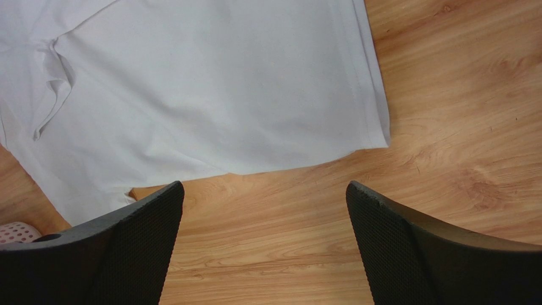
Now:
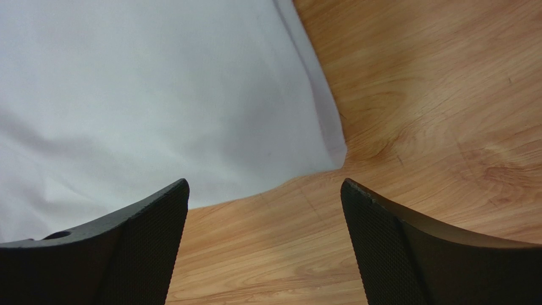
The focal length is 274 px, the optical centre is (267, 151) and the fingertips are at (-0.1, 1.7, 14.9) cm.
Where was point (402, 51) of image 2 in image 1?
[429, 102]
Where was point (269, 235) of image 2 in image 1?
[315, 215]
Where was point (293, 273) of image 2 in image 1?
[325, 250]
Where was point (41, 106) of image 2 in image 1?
[175, 83]
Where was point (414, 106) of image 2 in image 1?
[432, 135]
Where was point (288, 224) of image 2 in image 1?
[331, 208]
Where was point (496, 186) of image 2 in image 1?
[479, 196]
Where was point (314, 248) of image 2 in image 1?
[347, 230]
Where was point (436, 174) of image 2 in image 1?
[441, 183]
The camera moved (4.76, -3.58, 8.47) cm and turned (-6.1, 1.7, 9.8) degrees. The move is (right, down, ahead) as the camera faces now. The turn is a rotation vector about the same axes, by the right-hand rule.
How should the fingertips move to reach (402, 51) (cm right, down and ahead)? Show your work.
In image 1: (429, 102)
Lens distortion: small
With the camera's turn undone = (429, 102) rotated by (6.1, -1.7, -9.8) degrees = (410, 46)
Parallax in x = 410 - 402 = 8 px, too small to triangulate
Estimated depth ~ 13.1 cm
Right of the camera = (x - centre x) * depth / focal length = (402 - 267) * 13.1 / 274 = 6.5 cm
Down from the camera = (y - centre y) * depth / focal length = (51 - 151) * 13.1 / 274 = -4.8 cm
From the fingertips = (right, down, depth) - fingertips = (6.5, -4.8, 13.1) - (-0.1, 1.7, 14.9) = (6.6, -6.5, -1.8) cm
Between the fingers? no
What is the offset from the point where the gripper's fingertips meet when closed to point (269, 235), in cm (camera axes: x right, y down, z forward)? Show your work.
In image 1: (315, 215)
Lens distortion: small
With the camera's turn undone = (315, 215) rotated by (6.1, -1.7, -9.8) degrees = (313, 177)
Parallax in y = 177 - 235 = -58 px
Pixels from centre = 177 - 151 = 26 px
Depth = (focal length * move down - pixels from centre * move ahead) / parallax = (274 * (-3.58) - 26 * 8.47) / (-58) = (-980.92 - 220.22) / (-58) = -1201.14 / (-58) = 20.7 cm
Right of the camera = (x - centre x) * depth / focal length = (269 - 267) * 20.7 / 274 = 0.2 cm
Down from the camera = (y - centre y) * depth / focal length = (235 - 151) * 20.7 / 274 = 6.3 cm
From the fingertips = (right, down, depth) - fingertips = (0.2, 6.3, 20.7) - (-0.1, 1.7, 14.9) = (0.3, 4.6, 5.8) cm
Between the fingers? no
